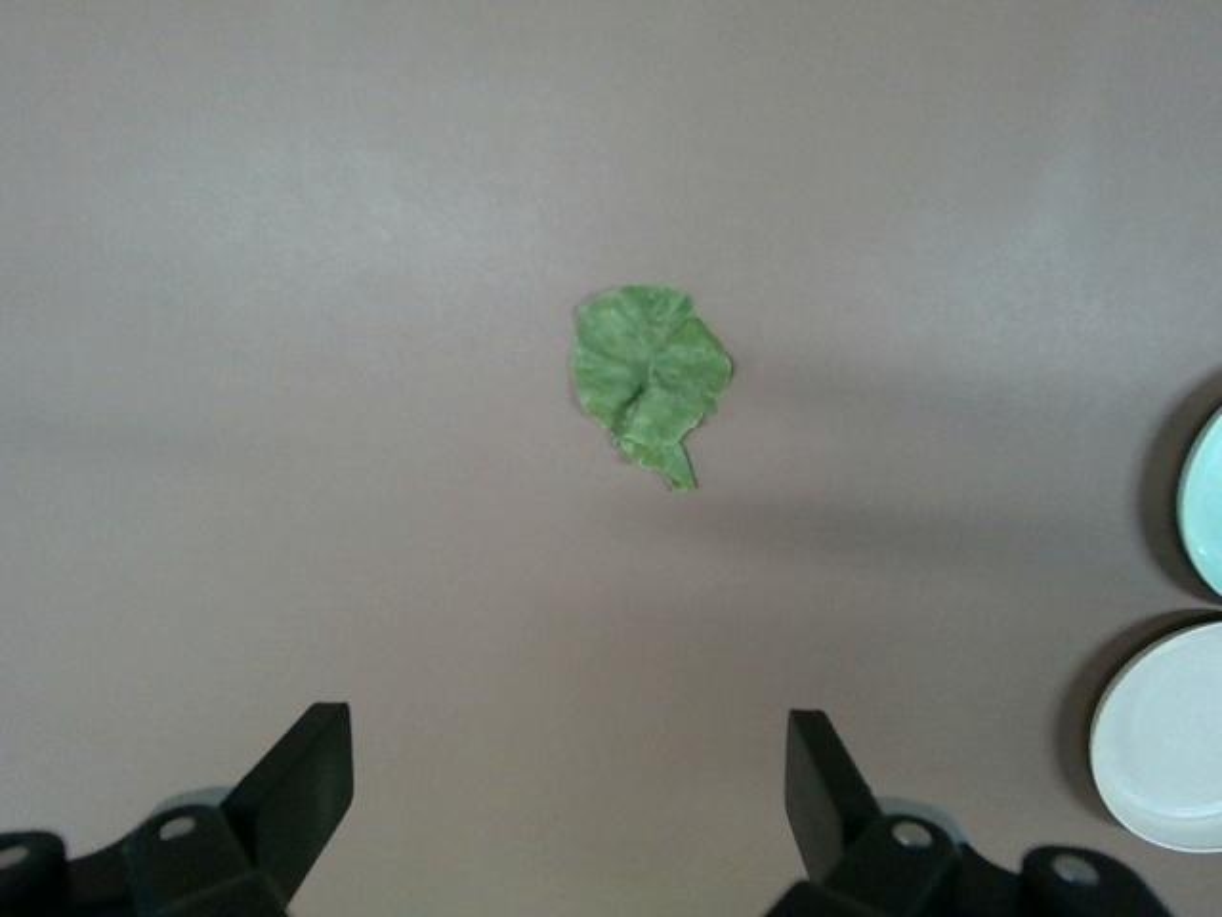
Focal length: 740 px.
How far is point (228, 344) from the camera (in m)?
0.53
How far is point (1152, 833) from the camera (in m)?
0.58
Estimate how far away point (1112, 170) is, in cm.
49.7
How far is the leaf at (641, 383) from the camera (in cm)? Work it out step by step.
True size ≈ 11.6 cm
Edges: (620, 447), (672, 289)
Apparent size = √((672 - 620)² + (447 - 289)²) = 166 px
Depth = focal length · true size / apparent size = 740 · 11.6 / 166 = 51.7 cm
